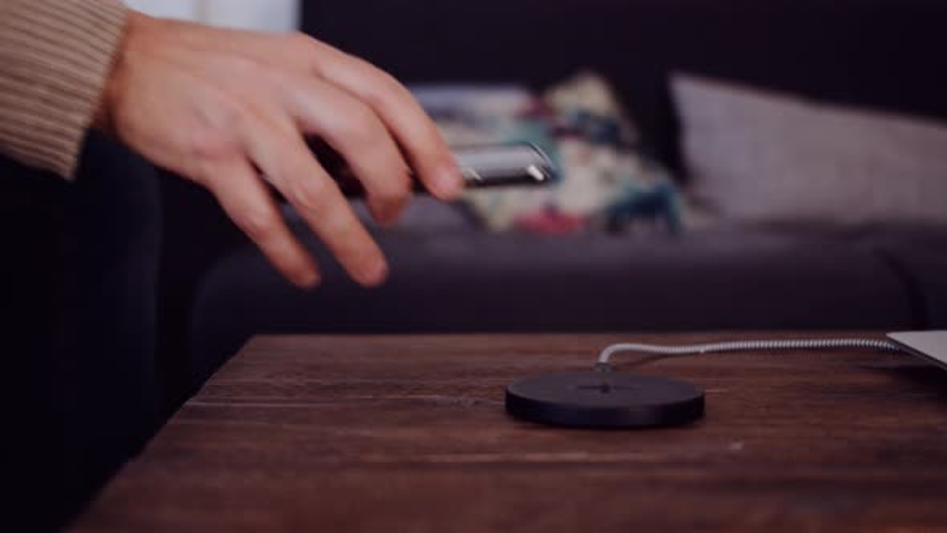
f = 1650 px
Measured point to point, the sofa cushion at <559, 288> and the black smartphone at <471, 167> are 30.0 inches apart.
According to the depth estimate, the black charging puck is 31.1 inches from the camera.
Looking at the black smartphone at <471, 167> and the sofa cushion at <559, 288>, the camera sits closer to the black smartphone.
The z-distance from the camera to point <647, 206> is 80.0 inches.
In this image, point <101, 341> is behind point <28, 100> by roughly 10.2 inches.
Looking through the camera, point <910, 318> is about 61.9 inches away.
